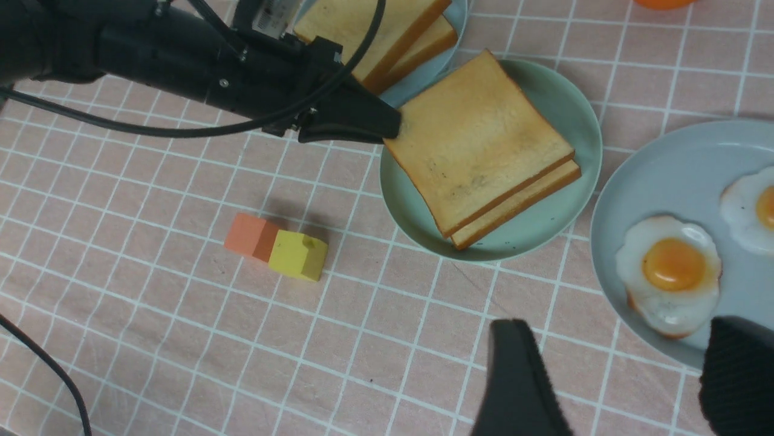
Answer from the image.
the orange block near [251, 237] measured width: 1.6 inches.
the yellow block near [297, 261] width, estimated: 1.8 inches.
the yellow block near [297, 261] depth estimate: 18.6 inches.
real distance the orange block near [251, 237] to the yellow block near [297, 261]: 2.1 inches.
